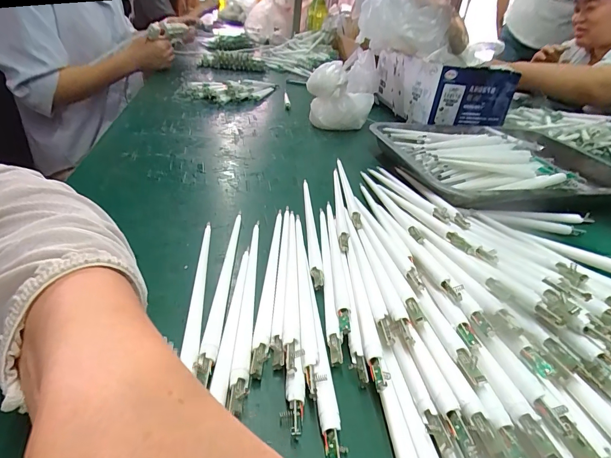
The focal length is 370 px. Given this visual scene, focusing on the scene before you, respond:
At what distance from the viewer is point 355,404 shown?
0.736ft

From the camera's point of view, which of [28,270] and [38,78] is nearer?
[28,270]

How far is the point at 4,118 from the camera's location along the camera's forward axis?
93.9cm

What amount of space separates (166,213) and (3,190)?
168 millimetres

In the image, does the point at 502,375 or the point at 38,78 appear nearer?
the point at 502,375

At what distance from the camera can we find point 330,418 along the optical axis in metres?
0.206

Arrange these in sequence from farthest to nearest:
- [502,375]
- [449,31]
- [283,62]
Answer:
[283,62] → [449,31] → [502,375]

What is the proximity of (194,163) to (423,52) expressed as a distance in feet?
1.599

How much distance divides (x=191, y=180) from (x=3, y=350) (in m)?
0.315

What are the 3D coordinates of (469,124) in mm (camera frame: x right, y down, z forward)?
(309, -198, 697)

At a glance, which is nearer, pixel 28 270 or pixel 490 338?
pixel 28 270

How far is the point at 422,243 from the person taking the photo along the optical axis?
340 millimetres

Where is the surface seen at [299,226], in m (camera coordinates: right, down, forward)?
(-0.006, -0.003, 0.377)

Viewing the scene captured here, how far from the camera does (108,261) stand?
162 mm

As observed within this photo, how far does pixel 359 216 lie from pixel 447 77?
398 millimetres

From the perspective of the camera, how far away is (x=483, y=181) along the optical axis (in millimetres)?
474

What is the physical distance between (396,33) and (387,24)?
0.026 metres

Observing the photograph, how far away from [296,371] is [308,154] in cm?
39.7

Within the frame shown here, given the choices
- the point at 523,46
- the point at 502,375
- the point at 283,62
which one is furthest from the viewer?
the point at 523,46

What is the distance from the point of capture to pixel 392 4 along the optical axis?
0.709 metres

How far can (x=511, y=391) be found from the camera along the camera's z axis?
20.2cm

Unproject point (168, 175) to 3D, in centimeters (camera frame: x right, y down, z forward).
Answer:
(-16.8, -6.6, 45.1)

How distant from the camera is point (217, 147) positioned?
53.9 cm
